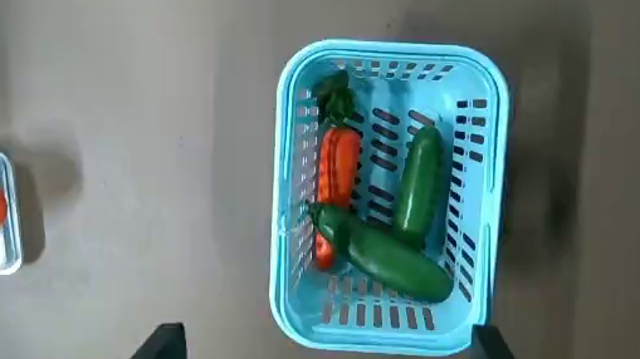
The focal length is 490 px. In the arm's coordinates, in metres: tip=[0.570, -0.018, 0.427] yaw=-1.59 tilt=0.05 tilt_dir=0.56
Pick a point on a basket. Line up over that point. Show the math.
Basket: pixel (382, 49)
Where the gripper would land: (362, 177)
Error right in the image ≈ 0.022 m
Error up in the image ≈ 0.126 m
Image right, in the arm's axes = (cos(yaw), sin(yaw)) = (cos(-1.59), sin(-1.59)) = (-0.019, -1.000)
Image up, in the arm's axes = (-sin(yaw), cos(yaw)) = (1.000, -0.019)
Move = error right × image right + error up × image up = 0.022 × (-0.019, -1.000) + 0.126 × (1.000, -0.019) = (0.126, -0.024) m
Target = tip + move = (0.570, -0.018) + (0.126, -0.024) = (0.696, -0.042) m
Distance to move = √(0.126² + (-0.024)²) = 0.128 m
Lined up before moving (within 0.02 m)? 0.128 ≥ 0.02, so no
